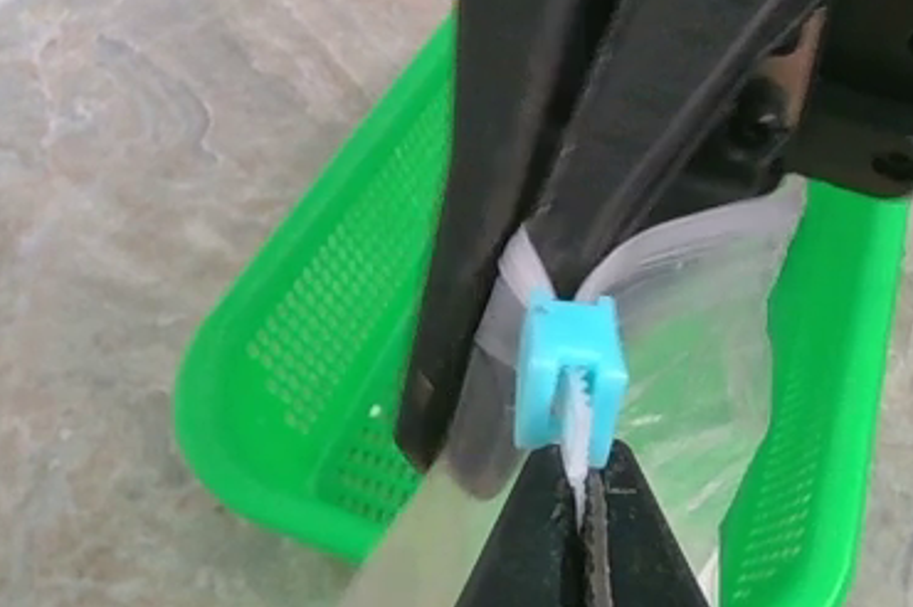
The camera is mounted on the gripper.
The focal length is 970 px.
<question>Looking at the image, does the basket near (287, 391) sit to the right of the end effector? (yes/no)</question>
<answer>No</answer>
<question>How much farther forward along the gripper's pointing direction is the basket than the fingertips? Measure in centimetres. Round it.</question>
<answer>27</answer>
